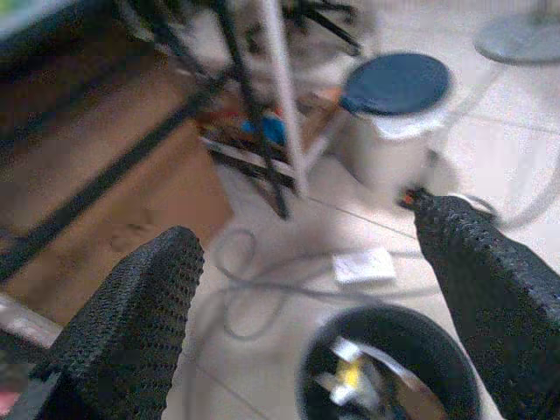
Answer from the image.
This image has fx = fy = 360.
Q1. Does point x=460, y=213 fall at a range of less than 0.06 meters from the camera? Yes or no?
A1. no

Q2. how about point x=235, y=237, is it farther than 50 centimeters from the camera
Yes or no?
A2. yes

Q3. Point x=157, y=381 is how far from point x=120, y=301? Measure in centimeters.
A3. around 2 centimeters

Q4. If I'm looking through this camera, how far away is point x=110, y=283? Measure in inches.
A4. around 3 inches

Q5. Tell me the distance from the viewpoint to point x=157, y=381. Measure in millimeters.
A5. around 72 millimeters

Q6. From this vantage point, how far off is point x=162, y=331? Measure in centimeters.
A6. around 7 centimeters

